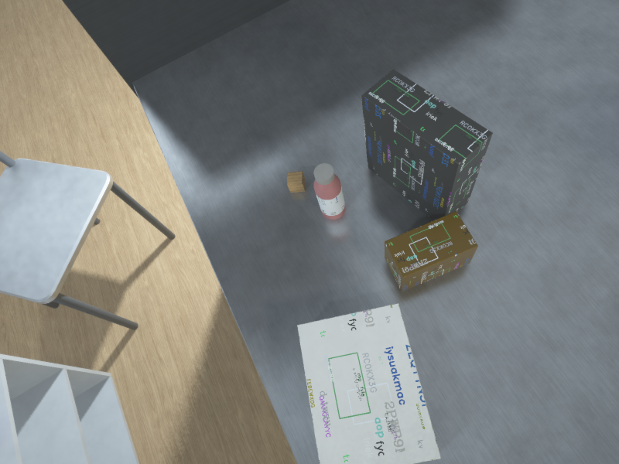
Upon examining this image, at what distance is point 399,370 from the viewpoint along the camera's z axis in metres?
0.55

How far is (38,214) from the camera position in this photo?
130.1cm

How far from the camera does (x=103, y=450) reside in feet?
4.62

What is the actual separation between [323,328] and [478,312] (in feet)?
0.77

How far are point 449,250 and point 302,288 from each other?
23.8 cm

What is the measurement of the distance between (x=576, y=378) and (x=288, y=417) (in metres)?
0.40

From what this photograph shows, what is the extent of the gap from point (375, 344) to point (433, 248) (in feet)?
0.52

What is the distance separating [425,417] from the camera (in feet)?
1.72

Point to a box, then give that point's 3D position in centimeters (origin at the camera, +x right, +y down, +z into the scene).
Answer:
(429,250), at (17.2, 2.7, 59.4)

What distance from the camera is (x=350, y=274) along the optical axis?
677mm

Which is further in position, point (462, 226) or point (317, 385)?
point (462, 226)

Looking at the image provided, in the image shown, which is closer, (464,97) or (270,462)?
(464,97)

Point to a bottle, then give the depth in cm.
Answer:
(329, 192), 64.2 cm

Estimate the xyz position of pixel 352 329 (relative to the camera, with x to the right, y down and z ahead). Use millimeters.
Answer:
(60, 136, 584)

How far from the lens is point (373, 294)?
657 millimetres

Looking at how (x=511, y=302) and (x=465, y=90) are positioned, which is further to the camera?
(x=465, y=90)

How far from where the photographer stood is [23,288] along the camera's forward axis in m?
1.20

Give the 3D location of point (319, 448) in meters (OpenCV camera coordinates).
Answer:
(0.013, 0.275, 0.530)

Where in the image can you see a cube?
(296, 182)

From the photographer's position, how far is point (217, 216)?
2.514 ft
